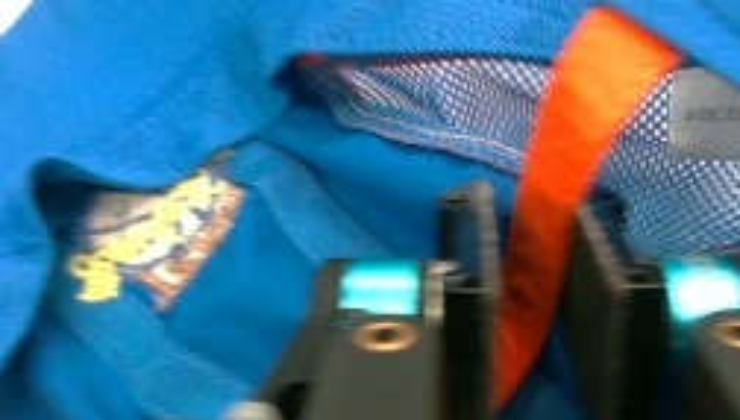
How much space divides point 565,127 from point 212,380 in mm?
72

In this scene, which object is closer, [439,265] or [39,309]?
[439,265]

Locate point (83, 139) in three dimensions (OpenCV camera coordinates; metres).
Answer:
(-0.072, -0.018, 0.174)

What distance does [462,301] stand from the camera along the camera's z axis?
77mm

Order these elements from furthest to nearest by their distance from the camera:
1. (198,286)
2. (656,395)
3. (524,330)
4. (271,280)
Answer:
(198,286) > (271,280) > (524,330) > (656,395)

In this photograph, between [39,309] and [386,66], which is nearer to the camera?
[386,66]

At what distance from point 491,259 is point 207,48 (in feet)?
0.37

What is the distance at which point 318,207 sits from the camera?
0.434 ft

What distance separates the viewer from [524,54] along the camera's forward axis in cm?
9.8

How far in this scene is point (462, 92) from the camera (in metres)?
0.11

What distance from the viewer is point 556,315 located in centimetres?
9.6

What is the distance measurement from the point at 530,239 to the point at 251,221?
0.07m

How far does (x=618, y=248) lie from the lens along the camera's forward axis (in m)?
0.08

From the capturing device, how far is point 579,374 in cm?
8.7

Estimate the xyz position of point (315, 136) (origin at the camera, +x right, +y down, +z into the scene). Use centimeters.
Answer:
(-1.1, -1.5, 13.7)

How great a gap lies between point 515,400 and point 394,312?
31 mm

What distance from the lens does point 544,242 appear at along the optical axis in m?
0.10

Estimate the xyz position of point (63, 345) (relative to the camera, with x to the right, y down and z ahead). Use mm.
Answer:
(-59, 26, 133)

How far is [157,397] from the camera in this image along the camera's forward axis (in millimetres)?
113

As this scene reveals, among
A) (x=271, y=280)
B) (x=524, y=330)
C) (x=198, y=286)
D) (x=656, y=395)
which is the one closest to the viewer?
(x=656, y=395)

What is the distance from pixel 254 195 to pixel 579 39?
7.7 centimetres

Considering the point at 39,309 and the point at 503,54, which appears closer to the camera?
the point at 503,54

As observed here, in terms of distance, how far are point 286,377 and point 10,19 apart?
0.20 meters
